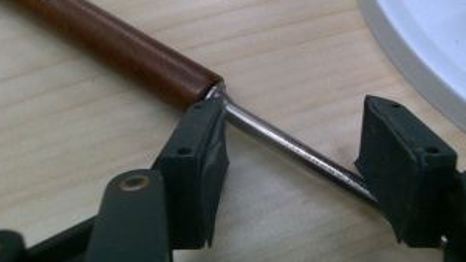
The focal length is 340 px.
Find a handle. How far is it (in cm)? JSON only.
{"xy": [171, 75], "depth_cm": 9.9}
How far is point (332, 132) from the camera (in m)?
0.12
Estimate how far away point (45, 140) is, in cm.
11.1
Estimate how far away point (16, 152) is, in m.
0.11
